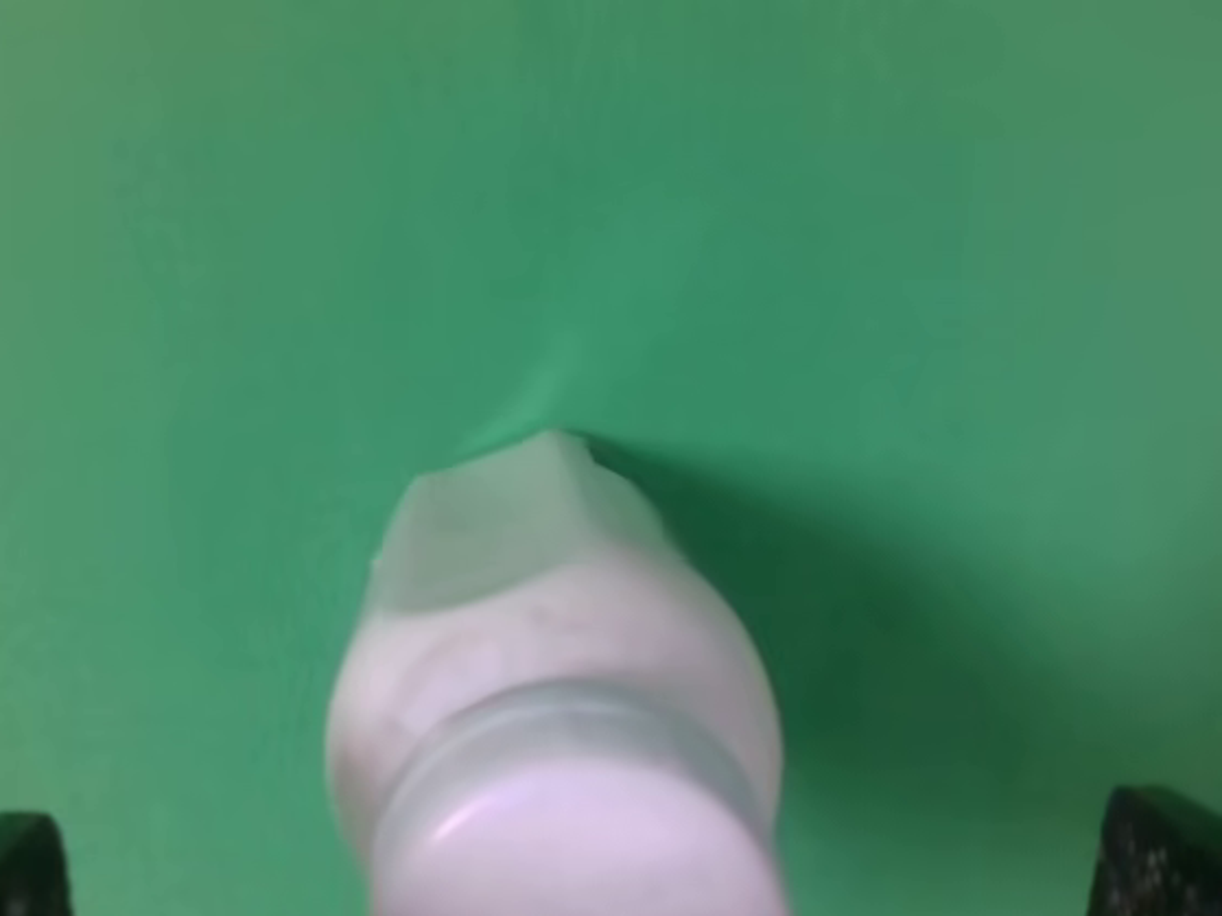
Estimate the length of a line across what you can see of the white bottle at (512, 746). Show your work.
Actual size ≈ 5.4 cm
Edge pixels: (328, 753), (778, 736)
Apparent size = √((778 - 328)² + (753 - 736)²) = 450 px
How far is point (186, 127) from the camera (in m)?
0.251
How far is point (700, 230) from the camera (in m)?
0.258
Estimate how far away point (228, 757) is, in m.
0.276
